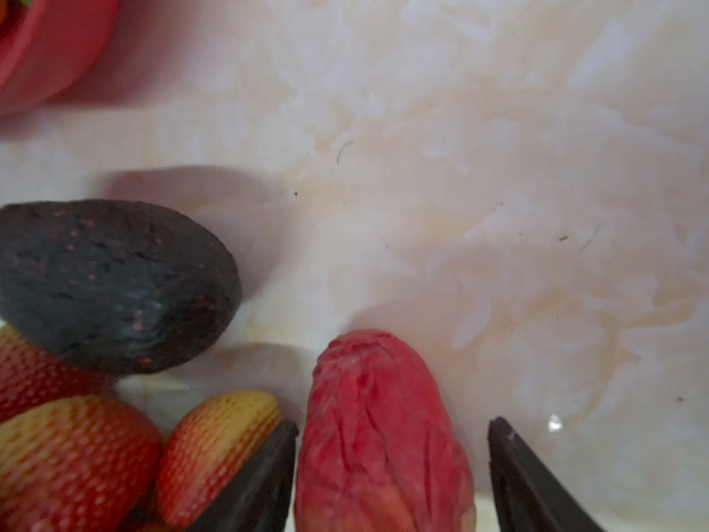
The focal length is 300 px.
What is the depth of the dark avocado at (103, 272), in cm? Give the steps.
Real size ≈ 4.7 cm
Opposite edges: (103, 199), (103, 371)
Size in the image = 371 - 199 = 172 px
Depth = focal length * real size / size in the image = 300 * 4.7 / 172 = 8.2 cm
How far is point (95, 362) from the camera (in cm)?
8.0
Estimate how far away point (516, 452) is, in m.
0.076
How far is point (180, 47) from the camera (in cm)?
12.4
